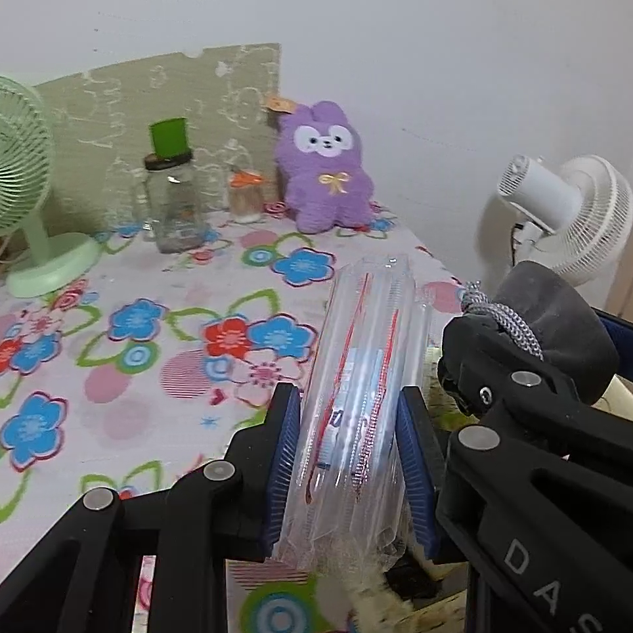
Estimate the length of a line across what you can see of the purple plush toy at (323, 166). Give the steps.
Real size ≈ 11.9 cm
Edges: (285, 175), (361, 159)
Apparent size = √((361 - 285)² + (175 - 159)²) = 78 px
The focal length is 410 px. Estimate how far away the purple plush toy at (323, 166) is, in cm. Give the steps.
Depth = focal length · real size / apparent size = 410 · 11.9 / 78 = 62.6 cm
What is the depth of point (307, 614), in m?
0.187
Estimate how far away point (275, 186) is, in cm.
69.2
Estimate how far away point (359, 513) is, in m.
0.102
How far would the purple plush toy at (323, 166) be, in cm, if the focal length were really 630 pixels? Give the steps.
Depth = focal length · real size / apparent size = 630 · 11.9 / 78 = 96.1 cm
